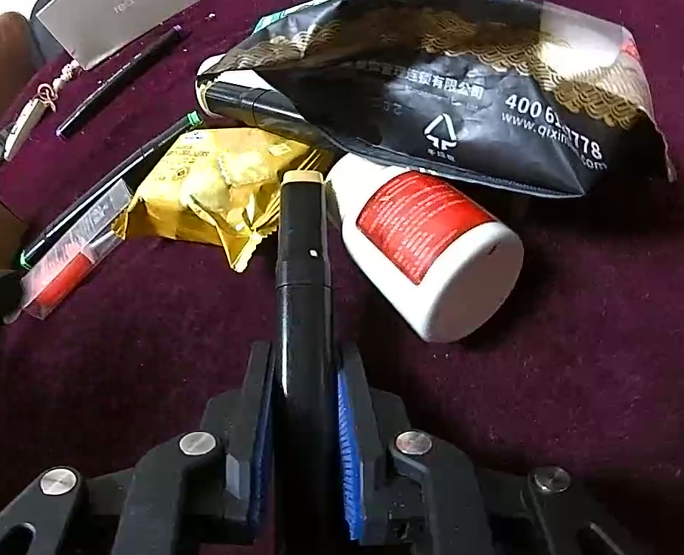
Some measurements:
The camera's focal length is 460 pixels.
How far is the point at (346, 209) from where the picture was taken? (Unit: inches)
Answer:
That's 4.7 in.
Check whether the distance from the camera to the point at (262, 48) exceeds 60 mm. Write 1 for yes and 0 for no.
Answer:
1
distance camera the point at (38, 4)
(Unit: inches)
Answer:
Roughly 46.5 in from the viewpoint.
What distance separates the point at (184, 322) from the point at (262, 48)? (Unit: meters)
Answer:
Best guess: 0.103 m.
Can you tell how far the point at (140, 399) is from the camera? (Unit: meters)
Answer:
I'd estimate 0.153 m.
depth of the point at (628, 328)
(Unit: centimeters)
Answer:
The camera is 10.1 cm from the point at (628, 328).
